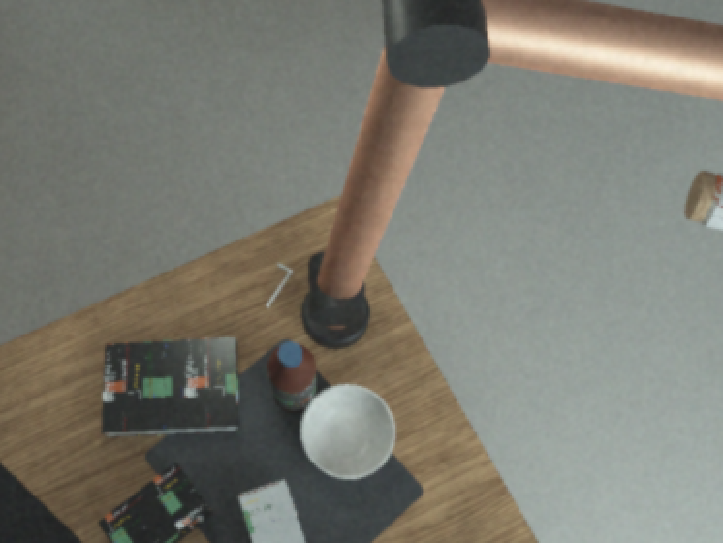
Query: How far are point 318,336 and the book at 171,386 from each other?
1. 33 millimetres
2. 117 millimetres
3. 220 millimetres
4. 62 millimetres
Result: 3. 220 millimetres
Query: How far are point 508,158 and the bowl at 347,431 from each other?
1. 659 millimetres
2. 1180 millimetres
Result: 2. 1180 millimetres
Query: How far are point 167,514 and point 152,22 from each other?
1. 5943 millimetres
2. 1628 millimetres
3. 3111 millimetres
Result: 2. 1628 millimetres
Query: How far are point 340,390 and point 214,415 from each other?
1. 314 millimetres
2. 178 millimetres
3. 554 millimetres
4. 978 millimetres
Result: 2. 178 millimetres
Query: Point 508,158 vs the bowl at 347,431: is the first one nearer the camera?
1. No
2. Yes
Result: 1. No
